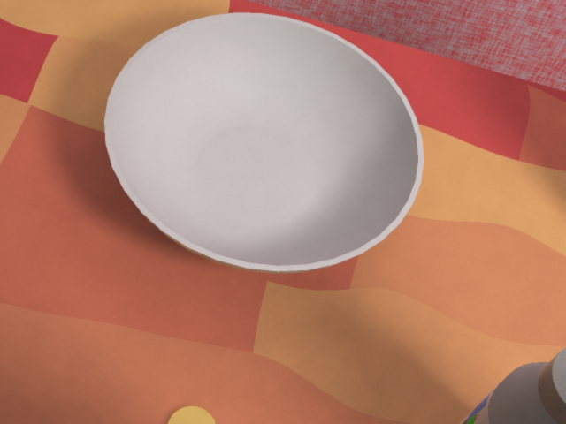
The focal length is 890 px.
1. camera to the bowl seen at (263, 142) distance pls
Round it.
I'd say 50 centimeters.
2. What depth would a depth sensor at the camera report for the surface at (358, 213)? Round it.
Estimated at 47 centimeters.
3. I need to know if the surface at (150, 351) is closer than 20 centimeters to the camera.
nope
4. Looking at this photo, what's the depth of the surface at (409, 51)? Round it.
57 centimeters or so.
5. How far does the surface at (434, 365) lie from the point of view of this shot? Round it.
It's roughly 45 centimeters from the lens.
